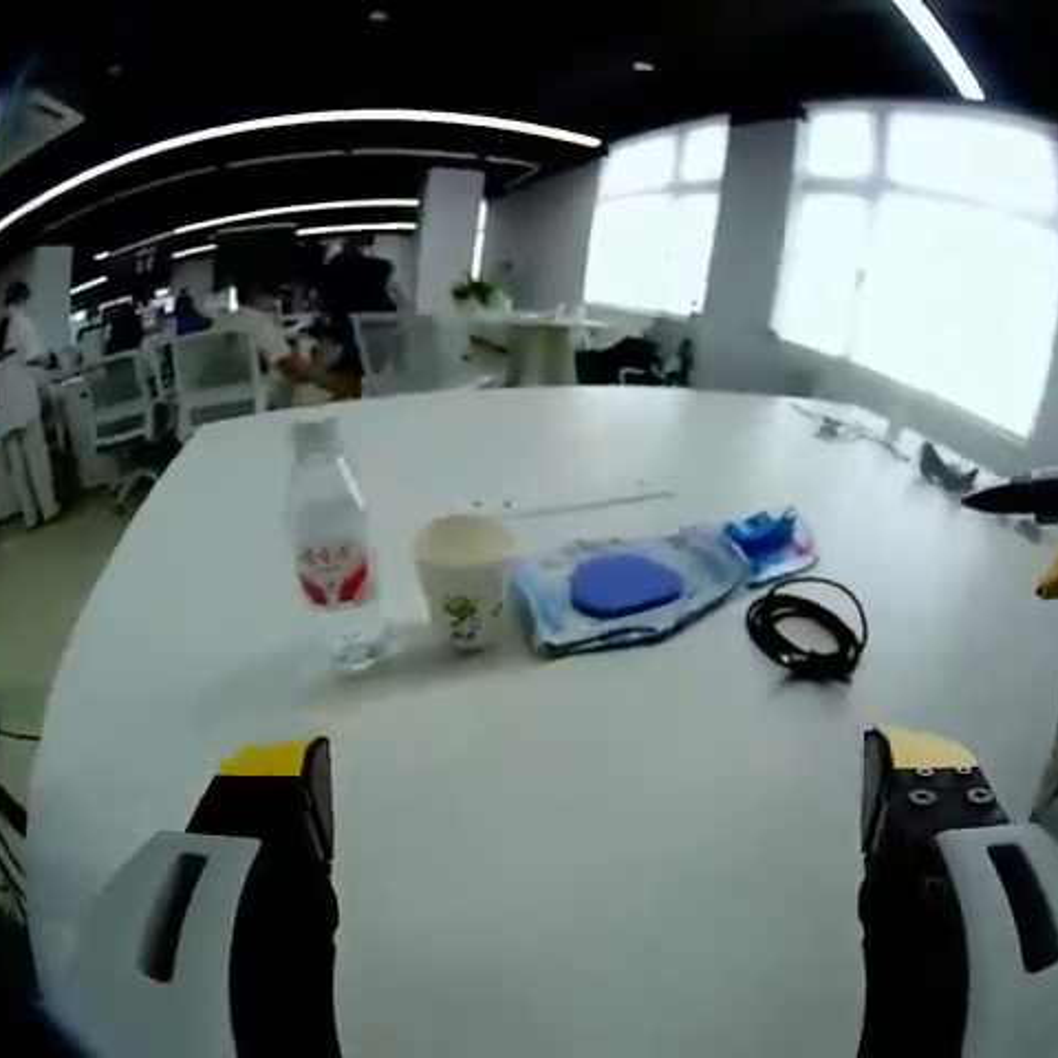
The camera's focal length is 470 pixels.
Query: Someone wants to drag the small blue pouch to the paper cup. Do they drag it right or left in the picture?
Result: Left.
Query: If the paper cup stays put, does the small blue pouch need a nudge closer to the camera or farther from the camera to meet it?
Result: Closer.
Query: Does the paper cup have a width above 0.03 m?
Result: Yes.
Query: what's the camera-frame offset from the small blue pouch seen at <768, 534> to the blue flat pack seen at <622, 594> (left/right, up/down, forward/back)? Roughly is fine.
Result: 0.17 m to the left; 0.05 m down; 0.10 m back.
